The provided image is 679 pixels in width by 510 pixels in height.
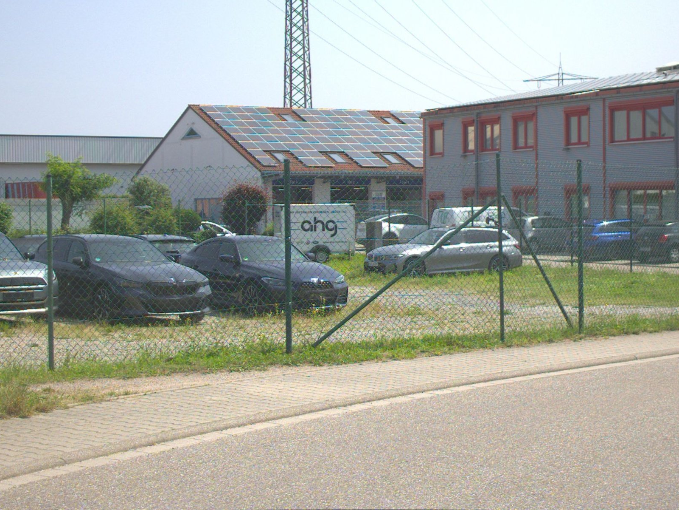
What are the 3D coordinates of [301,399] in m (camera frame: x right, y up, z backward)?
(-0.30, -1.14, -11.63)

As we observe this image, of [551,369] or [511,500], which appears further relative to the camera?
[551,369]

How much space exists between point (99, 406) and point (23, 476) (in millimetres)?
2731

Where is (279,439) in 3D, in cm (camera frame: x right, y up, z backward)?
(-41, -125, -994)

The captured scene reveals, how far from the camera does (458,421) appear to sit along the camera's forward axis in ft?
35.5

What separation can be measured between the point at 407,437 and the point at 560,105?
5395cm

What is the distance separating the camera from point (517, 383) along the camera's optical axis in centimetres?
1311

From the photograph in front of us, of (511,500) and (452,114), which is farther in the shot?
(452,114)

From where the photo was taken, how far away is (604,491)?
8.25 metres

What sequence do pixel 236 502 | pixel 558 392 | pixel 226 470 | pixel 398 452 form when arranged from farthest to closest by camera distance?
pixel 558 392, pixel 398 452, pixel 226 470, pixel 236 502

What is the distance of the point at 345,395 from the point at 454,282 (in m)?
25.2

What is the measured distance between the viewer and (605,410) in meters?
11.5

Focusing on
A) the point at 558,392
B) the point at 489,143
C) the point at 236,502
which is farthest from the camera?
the point at 489,143

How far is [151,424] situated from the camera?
10153mm

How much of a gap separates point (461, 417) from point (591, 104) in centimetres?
5125

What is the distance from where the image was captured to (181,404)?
11255mm

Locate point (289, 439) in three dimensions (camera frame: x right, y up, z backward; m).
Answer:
(-0.34, -1.25, -9.96)

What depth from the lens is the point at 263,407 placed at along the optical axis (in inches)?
438

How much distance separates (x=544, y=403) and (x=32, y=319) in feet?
46.4

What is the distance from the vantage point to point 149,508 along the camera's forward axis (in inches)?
301

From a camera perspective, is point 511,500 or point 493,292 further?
point 493,292

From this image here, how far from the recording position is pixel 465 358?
14764mm

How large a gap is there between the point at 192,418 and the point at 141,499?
2.64 m
